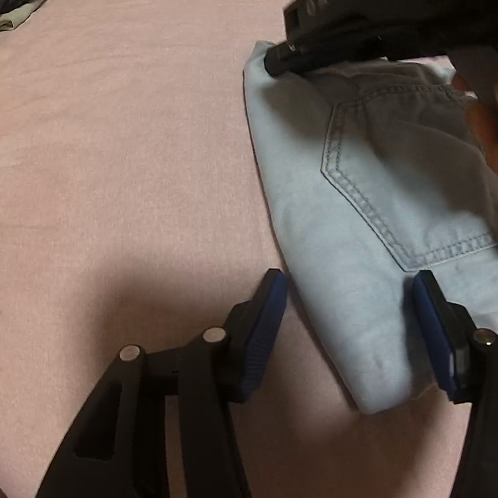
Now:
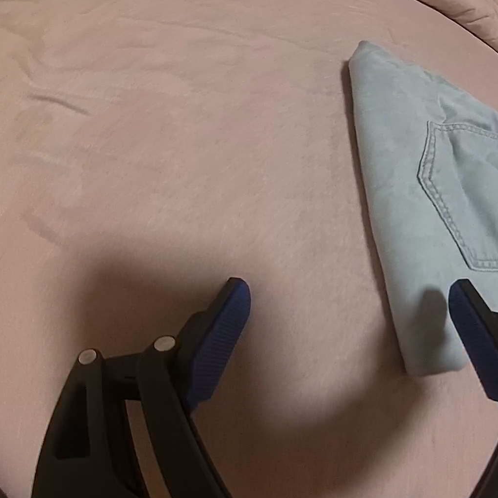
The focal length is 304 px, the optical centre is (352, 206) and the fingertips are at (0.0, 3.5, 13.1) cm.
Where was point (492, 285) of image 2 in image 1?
[445, 278]
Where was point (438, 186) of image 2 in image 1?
[349, 175]
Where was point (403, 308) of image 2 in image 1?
[329, 337]
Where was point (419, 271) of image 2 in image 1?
[336, 288]
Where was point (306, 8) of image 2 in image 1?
[208, 6]
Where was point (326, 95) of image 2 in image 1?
[228, 96]
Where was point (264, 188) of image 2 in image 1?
[155, 223]
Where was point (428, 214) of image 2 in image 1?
[341, 213]
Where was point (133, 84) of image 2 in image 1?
[32, 140]
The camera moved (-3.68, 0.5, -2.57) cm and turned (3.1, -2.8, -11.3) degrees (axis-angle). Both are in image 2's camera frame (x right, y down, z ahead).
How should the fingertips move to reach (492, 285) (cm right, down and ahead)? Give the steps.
Same point in image 1: (445, 278)
Lens distortion: too large to triangulate
Depth by eye ≈ 14.6 cm
Right of the camera ≈ 7.5 cm
Down from the camera ≈ 4.3 cm
Offset = (right, down, depth) − fingertips = (7.5, 4.3, 14.6) − (0.0, 3.5, 13.1) = (7.5, 0.8, 1.5) cm
If I closed now, would that point be between the fingertips? no
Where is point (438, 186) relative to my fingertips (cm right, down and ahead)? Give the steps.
Same point in image 1: (349, 175)
Lens distortion: small
Without the rotation = (349, 175) rotated by (-3.1, 2.8, 11.3) degrees = (368, 193)
Parallax in x = 368 − 438 = -70 px
Pixels from centre = 368 − 352 = 16 px
Depth = (focal length × move right − pixels from centre × move ahead) / parallax = (304 × (-3.68) − 16 × (-2.57)) / (-70) = (-1118.72 − (-41.12)) / (-70) = -1077.6 / (-70) = 15.4 cm
Right of the camera = (x − centre x) × depth / focal length = (438 − 352) × 15.4 / 304 = 4.4 cm
Down from the camera = (y − centre y) × depth / focal length = (186 − 206) × 15.4 / 304 = -1.0 cm
Offset = (right, down, depth) − fingertips = (4.4, -1.0, 15.4) − (0.0, 3.5, 13.1) = (4.4, -4.5, 2.3) cm
If I closed now, would that point be between the fingertips? no
